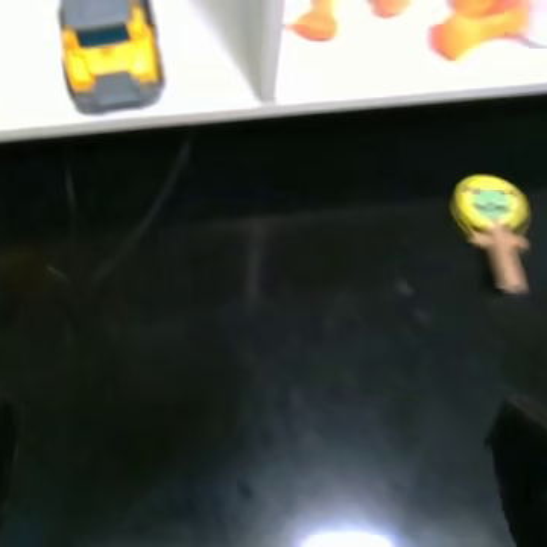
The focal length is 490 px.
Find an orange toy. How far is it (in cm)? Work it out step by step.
Location: (485, 28)
Edge pixels: (432, 29), (524, 29)
Size in pixels = 524 - 432 = 92 px
Actual size: about 6.8 cm
Distance = focal length * actual size / size in pixels = 490 * 6.8 / 92 = 36.2 cm
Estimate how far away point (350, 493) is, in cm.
32.7
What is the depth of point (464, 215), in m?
0.418
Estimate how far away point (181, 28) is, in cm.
37.2
